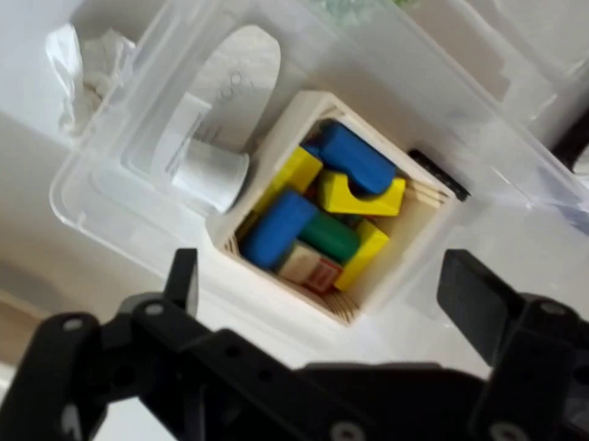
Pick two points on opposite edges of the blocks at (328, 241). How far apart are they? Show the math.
True size ≈ 2.9 cm
Opposite edges: (321, 253), (340, 222)
Size in the image = √((340 − 321)² + (253 − 222)²) = 36 px
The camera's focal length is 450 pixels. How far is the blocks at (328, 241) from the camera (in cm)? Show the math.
Distance from the camera = focal length × true size / size in the image = 450 × 2.9 / 36 = 36.2 cm
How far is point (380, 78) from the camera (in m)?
0.373
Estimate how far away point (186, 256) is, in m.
0.148
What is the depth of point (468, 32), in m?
0.379
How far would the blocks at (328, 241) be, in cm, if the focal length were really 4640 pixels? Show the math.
Distance from the camera = focal length × true size / size in the image = 4640 × 2.9 / 36 = 373.8 cm
